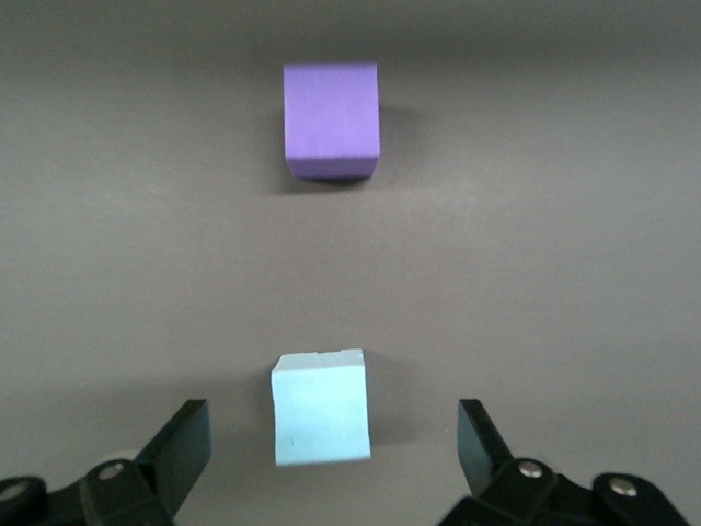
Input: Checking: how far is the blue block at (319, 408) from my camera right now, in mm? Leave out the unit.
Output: 274
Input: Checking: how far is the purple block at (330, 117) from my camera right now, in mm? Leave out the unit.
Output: 285
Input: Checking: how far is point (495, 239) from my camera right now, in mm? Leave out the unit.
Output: 341
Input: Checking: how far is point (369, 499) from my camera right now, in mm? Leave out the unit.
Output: 334
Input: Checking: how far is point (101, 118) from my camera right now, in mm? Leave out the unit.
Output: 331
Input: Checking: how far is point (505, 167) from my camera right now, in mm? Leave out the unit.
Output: 342
